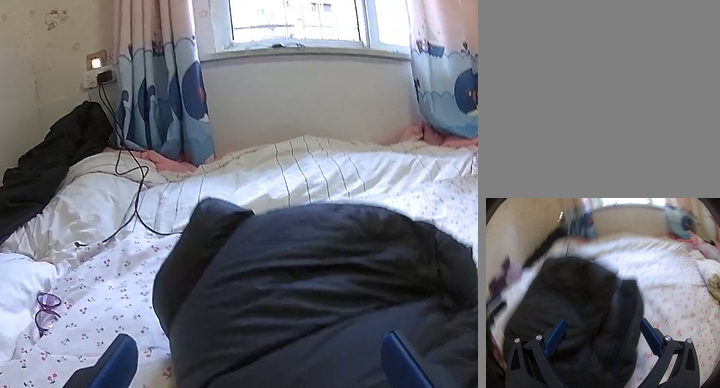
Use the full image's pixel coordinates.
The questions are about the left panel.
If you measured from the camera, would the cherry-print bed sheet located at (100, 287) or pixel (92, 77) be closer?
The cherry-print bed sheet located at (100, 287).
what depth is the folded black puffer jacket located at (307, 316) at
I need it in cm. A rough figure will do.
16cm.
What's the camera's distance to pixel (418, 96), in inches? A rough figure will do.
45in.
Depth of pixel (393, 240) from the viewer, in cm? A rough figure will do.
20cm.
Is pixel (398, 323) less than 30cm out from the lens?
Yep.
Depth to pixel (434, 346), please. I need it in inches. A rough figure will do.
5in.
